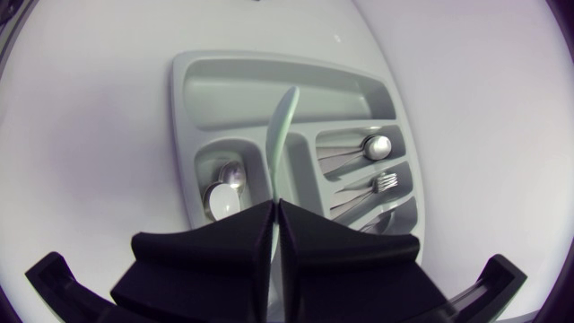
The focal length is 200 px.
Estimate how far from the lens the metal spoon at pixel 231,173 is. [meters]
Roughly 0.177 m.

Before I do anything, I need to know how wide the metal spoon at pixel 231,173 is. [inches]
Something like 1.0 in.

